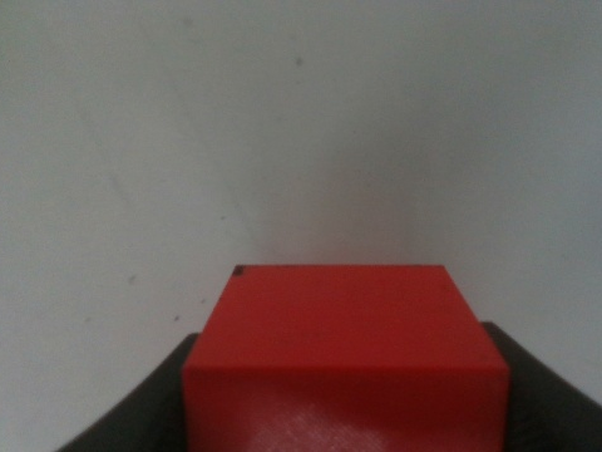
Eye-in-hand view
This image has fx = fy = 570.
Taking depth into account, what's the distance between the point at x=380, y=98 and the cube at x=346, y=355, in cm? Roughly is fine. ~8 cm
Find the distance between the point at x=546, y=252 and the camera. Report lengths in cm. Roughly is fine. 16 cm or so.
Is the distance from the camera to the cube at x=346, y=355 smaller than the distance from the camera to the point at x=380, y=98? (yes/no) Yes.
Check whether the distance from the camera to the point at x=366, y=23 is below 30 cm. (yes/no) Yes.
